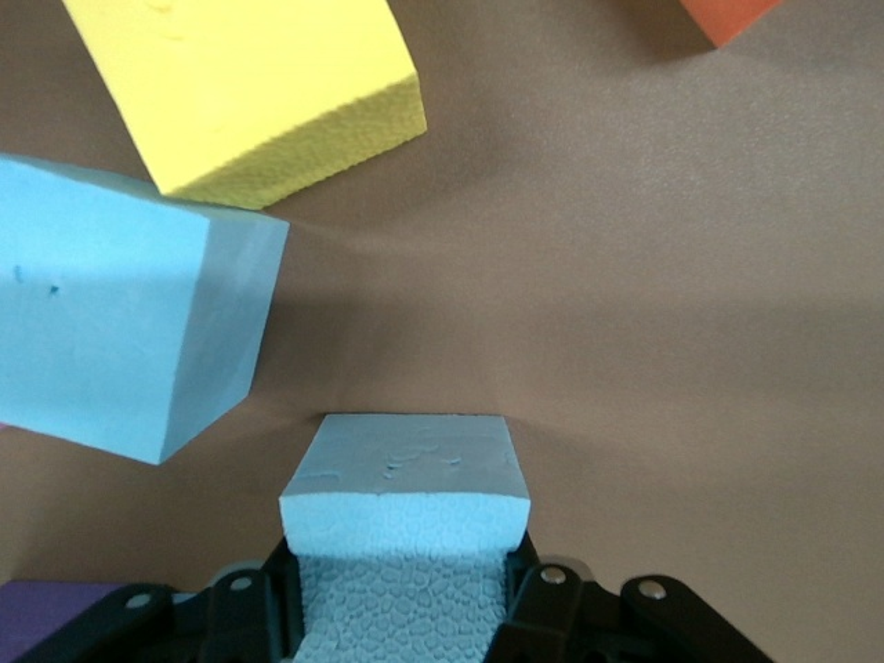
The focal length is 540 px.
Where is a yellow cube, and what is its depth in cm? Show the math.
Position in the image: (242, 78)
Opposite edges: (116, 104), (423, 104)
Apparent size = 423 − 116 = 307 px
Real size ≈ 6.6 cm
Distance from the camera = focal length × real size ÷ apparent size = 540 × 6.6 ÷ 307 = 11.6 cm
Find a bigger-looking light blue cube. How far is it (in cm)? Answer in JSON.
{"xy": [126, 333], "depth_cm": 11.8}
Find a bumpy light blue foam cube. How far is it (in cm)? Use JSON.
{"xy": [406, 482], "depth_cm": 12.9}
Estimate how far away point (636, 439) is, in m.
0.182
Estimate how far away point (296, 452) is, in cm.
18.3
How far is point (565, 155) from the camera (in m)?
0.166
